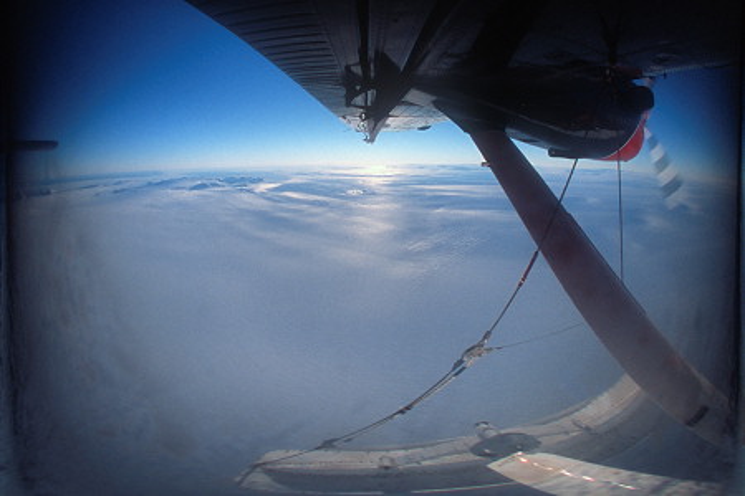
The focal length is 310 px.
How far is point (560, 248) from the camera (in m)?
1.867
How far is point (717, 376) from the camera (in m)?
1.767
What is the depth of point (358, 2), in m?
1.412
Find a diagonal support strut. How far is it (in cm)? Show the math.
Location: (606, 296)
Endpoints: (474, 131), (722, 445)
Span in the image = √((722 - 474)² + (445 - 131)²) = 400 px
Physical span ≈ 220.0 cm
Depth = focal length · physical span / span in the image = 310 · 220.0 / 400 = 170.5 cm
